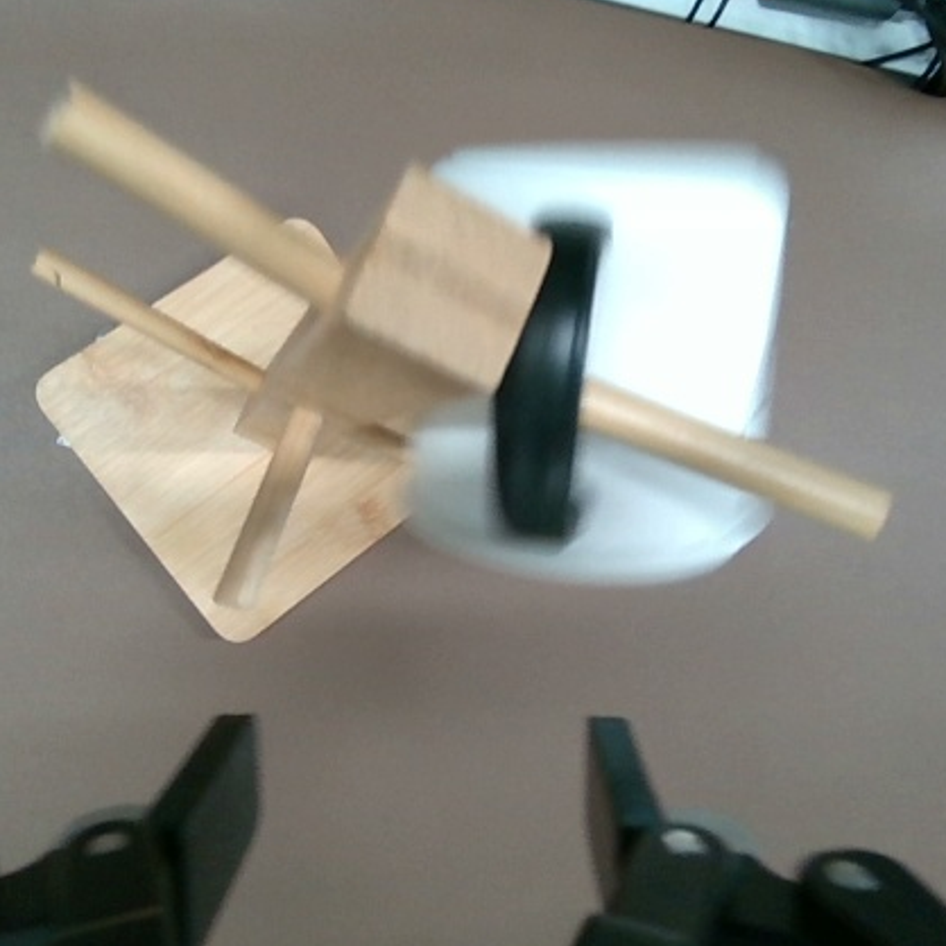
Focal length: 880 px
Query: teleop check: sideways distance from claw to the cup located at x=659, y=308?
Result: Compared with the fingertips, the cup located at x=659, y=308 sits off to the side by 4.5 cm right.
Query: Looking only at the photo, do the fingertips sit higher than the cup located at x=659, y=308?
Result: No.
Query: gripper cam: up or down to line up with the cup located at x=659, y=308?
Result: To face the cup located at x=659, y=308 head-on, the arm should shift in its camera frame up.
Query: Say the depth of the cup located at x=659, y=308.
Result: The image puts the cup located at x=659, y=308 at a depth of 16.6 cm.
